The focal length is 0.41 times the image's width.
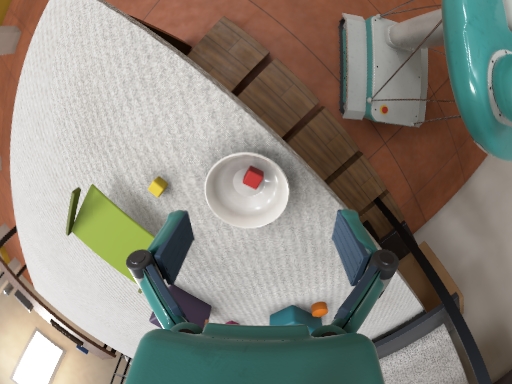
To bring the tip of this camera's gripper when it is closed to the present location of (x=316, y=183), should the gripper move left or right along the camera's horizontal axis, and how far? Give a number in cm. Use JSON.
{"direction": "right", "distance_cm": 9.3}

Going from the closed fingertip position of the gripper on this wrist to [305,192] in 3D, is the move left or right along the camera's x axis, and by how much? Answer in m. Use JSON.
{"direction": "right", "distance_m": 0.077}

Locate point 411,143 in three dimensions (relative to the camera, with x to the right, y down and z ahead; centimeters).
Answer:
(99.9, -31.1, 104.9)

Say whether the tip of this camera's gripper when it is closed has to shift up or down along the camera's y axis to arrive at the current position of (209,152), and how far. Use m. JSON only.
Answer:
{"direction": "up", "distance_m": 0.082}

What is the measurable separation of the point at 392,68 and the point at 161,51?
0.958 m

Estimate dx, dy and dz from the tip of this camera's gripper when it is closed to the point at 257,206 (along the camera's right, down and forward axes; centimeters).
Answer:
(-0.2, 0.1, 19.8)

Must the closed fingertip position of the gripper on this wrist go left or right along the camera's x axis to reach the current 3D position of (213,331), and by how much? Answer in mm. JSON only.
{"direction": "left", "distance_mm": 17}

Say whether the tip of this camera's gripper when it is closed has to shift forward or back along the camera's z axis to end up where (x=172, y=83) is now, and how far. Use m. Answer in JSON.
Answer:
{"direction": "forward", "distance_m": 0.125}

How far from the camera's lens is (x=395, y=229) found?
906 mm

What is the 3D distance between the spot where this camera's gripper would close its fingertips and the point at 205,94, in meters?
0.222

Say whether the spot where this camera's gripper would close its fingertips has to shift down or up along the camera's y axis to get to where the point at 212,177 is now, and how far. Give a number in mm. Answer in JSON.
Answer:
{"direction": "up", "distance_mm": 42}

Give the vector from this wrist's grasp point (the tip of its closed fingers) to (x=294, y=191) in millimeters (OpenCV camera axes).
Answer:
(58, -23, 198)

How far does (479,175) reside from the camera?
40.02 inches

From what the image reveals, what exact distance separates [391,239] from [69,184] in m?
1.332

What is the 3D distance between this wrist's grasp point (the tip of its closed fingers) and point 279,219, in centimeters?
23.0

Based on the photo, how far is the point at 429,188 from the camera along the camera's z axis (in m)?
1.183

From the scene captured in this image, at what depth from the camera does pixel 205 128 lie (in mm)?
291

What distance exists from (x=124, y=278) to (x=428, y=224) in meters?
1.991

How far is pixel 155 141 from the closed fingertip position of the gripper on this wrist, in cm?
25.8

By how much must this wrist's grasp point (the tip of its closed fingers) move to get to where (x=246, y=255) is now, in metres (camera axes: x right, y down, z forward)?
(-0.023, 0.106, 0.270)
